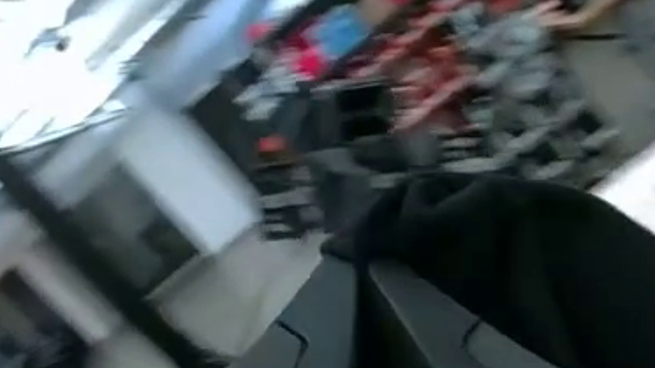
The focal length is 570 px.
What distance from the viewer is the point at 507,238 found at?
111mm

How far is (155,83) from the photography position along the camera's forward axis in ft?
15.225

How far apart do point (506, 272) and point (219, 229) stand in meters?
4.905

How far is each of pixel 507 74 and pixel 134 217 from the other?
11.769 feet

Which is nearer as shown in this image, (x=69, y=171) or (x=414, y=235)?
(x=414, y=235)

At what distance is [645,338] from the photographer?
0.342 feet

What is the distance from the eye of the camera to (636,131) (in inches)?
108.33

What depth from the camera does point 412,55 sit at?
238.6 cm

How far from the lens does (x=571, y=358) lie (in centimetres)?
10.6

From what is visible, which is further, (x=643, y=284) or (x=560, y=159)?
(x=560, y=159)

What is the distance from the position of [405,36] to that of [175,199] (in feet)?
10.168

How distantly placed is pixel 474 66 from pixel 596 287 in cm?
233.0

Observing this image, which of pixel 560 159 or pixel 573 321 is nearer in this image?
pixel 573 321

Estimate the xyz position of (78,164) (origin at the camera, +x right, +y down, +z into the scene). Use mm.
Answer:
(-2160, -168, 4819)

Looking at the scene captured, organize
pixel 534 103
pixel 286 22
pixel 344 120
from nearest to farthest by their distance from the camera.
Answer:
pixel 344 120 < pixel 534 103 < pixel 286 22

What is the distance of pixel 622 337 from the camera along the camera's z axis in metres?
0.105

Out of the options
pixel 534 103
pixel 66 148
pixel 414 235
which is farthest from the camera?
pixel 66 148

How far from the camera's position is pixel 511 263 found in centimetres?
11.0

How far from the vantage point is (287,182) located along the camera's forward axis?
538 mm

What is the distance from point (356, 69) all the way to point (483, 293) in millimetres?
2354

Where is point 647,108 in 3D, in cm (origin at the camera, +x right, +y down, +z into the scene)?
(156.6, -37.3, 286.9)

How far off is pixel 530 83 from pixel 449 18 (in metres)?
0.412

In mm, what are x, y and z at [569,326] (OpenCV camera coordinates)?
(45, 26, 108)
